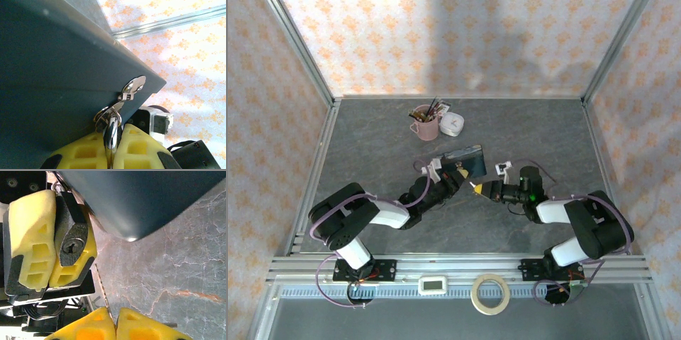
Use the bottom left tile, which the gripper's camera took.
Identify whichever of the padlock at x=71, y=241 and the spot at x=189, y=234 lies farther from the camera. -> The spot at x=189, y=234
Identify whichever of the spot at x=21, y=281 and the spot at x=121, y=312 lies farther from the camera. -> The spot at x=21, y=281
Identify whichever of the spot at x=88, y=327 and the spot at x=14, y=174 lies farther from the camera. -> The spot at x=14, y=174
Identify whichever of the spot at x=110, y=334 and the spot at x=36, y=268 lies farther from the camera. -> The spot at x=36, y=268
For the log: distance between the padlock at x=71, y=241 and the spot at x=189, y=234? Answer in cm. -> ~13.4 centimetres
